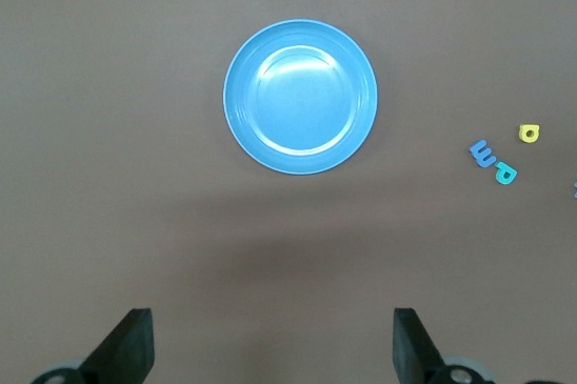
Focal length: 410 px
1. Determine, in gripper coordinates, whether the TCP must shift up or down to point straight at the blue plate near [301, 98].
up
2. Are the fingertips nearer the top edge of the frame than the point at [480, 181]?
no
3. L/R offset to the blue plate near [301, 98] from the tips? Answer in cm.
right: 1.2cm
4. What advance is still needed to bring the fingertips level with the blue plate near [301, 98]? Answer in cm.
38.8cm
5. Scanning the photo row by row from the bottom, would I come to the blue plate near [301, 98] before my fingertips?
no
